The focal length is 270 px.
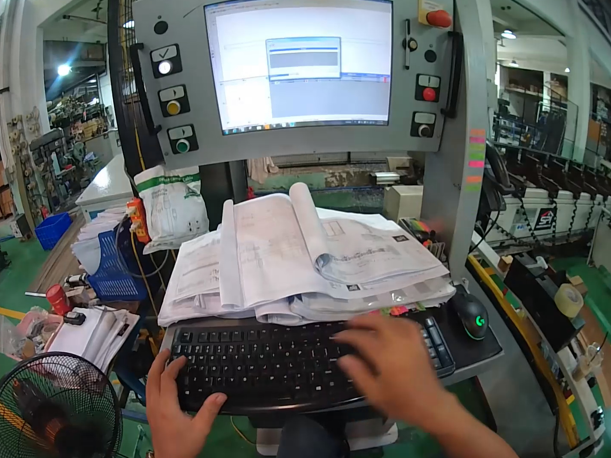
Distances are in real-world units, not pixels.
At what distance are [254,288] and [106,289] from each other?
0.912 meters

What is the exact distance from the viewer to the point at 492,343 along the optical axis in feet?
1.127

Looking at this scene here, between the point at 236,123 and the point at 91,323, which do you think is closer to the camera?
the point at 236,123

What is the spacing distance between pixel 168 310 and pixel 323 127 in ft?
1.530

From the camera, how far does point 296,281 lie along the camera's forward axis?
389mm

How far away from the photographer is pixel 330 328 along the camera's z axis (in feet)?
1.276

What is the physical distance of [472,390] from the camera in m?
1.058

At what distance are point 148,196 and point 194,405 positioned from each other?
59.8 centimetres

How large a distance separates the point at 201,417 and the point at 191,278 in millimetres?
278

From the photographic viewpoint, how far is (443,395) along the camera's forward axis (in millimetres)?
227

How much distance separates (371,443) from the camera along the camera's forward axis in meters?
0.921

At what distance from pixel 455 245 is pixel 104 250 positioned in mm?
1106

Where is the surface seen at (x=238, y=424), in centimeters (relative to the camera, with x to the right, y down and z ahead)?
(-34.1, 102.4, 107.6)

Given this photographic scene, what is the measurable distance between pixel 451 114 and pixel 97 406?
1179 mm

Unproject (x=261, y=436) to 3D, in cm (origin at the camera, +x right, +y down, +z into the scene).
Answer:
(-19.1, 95.3, 92.8)

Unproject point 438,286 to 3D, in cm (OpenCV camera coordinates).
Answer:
(24.3, 10.1, 43.0)

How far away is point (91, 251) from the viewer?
712mm

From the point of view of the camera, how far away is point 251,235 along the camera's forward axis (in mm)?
493

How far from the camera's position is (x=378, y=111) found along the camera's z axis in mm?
493
